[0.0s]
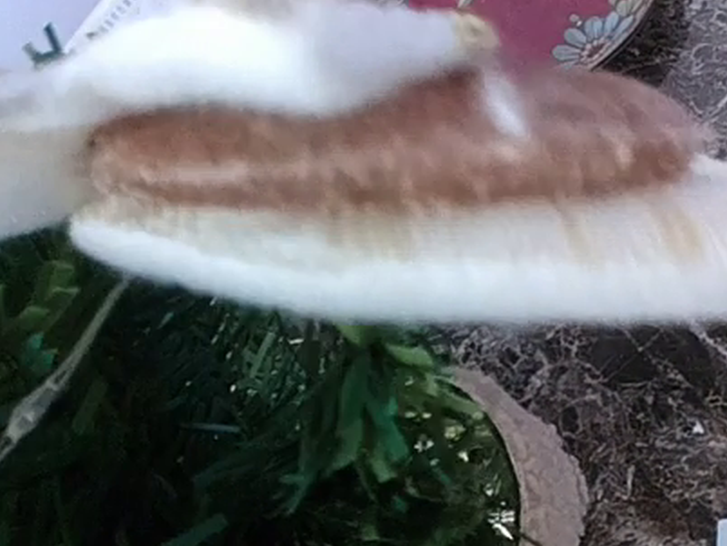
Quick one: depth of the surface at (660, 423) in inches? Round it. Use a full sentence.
Measured from the camera, the surface at (660, 423) is 8 inches away.
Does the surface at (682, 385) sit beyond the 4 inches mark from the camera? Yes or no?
Yes.
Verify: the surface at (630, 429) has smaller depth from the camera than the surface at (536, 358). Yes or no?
Yes.
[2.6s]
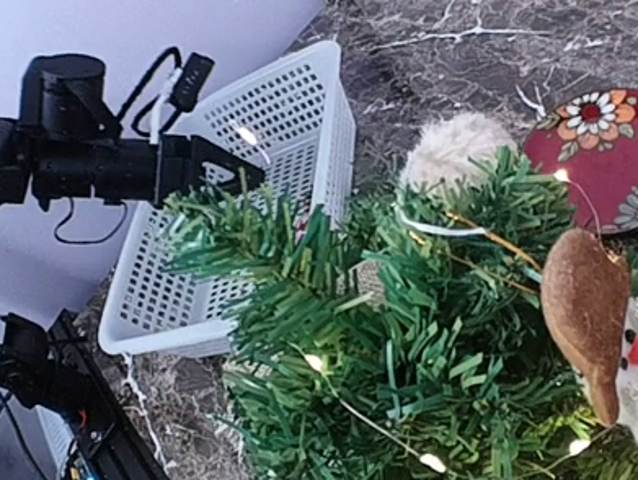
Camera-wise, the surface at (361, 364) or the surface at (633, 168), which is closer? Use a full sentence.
Checking the surface at (361, 364) against the surface at (633, 168), the one with less depth is the surface at (361, 364).
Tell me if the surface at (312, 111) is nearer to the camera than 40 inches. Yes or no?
Yes.
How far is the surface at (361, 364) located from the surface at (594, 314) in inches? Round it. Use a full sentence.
Measured in 3D, the distance from the surface at (361, 364) to the surface at (594, 314) is 3 inches.
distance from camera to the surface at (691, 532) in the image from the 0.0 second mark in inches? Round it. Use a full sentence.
The surface at (691, 532) in the image from the 0.0 second mark has a depth from the camera of 7 inches.
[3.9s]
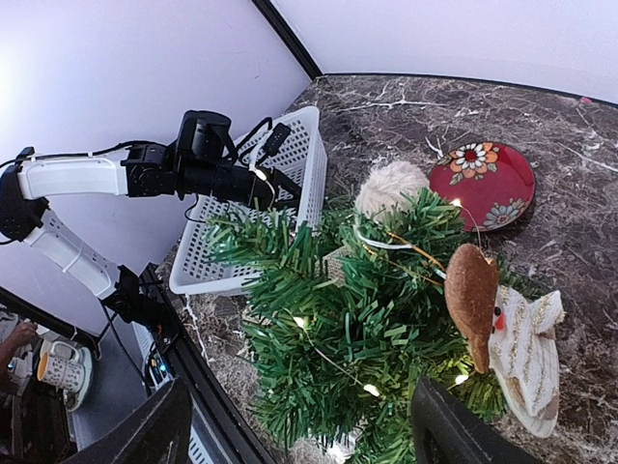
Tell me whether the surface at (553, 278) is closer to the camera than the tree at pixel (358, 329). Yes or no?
No.
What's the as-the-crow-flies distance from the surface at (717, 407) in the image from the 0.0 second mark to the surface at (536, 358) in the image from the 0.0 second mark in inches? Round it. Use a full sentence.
The surface at (717, 407) in the image from the 0.0 second mark and the surface at (536, 358) in the image from the 0.0 second mark sit about 3 inches from each other.
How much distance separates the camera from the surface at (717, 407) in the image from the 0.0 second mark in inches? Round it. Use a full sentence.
The surface at (717, 407) in the image from the 0.0 second mark lies at roughly 8 inches from the camera.
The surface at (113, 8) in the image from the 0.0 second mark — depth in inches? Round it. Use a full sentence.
The surface at (113, 8) in the image from the 0.0 second mark sits 20 inches from the camera.
